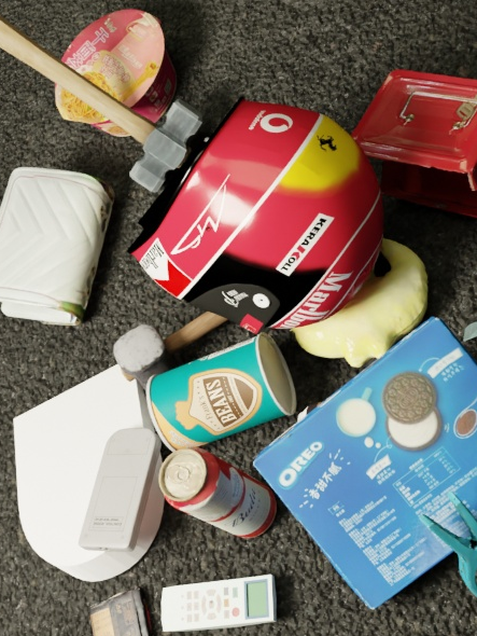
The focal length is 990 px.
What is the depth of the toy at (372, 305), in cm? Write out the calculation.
Endpoints: (316, 356), (417, 255)
Real size ≈ 16.3 cm
Size in pixels = √((417 - 316)² + (356 - 255)²) = 143 px
Depth = focal length · real size / size in pixels = 990 · 16.3 / 143 = 112.8 cm
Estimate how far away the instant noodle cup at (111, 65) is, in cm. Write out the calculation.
Endpoints: (121, 9), (121, 137)
Real size ≈ 18.1 cm
Size in pixels = 137 - 9 = 128 px
Depth = focal length · real size / size in pixels = 990 · 18.1 / 128 = 140.0 cm
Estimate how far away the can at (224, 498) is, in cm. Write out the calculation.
Endpoints: (161, 465), (274, 519)
Real size ≈ 13.5 cm
Size in pixels = √((274 - 161)² + (519 - 465)²) = 125 px
Depth = focal length · real size / size in pixels = 990 · 13.5 / 125 = 106.9 cm
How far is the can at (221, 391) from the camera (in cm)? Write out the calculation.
Endpoints: (153, 422), (289, 369)
Real size ≈ 16.9 cm
Size in pixels = √((289 - 153)² + (422 - 369)²) = 146 px
Depth = focal length · real size / size in pixels = 990 · 16.9 / 146 = 114.6 cm
